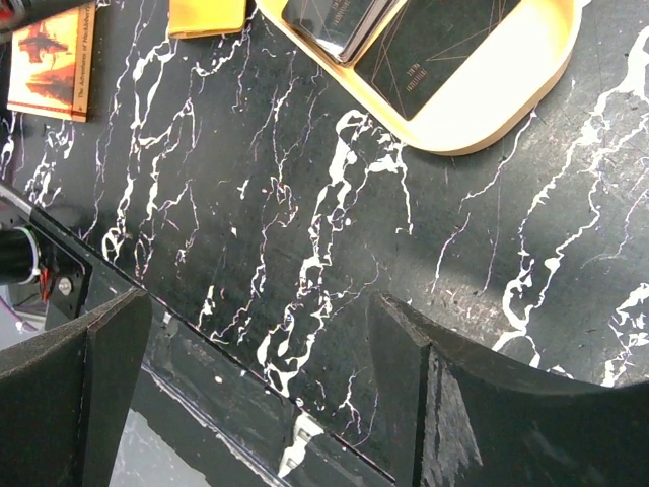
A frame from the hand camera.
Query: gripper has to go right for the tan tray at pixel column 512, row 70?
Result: Yes
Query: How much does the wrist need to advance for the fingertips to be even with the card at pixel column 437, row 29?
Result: In the gripper's forward direction, the gap from the tips to the card at pixel column 437, row 29 measures 17.7 centimeters.
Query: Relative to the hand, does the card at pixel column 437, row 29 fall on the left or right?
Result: To reach the card at pixel column 437, row 29, the hand has to go right.
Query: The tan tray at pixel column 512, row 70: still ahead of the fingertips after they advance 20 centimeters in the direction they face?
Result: No
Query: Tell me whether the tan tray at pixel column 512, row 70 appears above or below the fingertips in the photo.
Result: In the photo, the tan tray at pixel column 512, row 70 is above the fingertips.
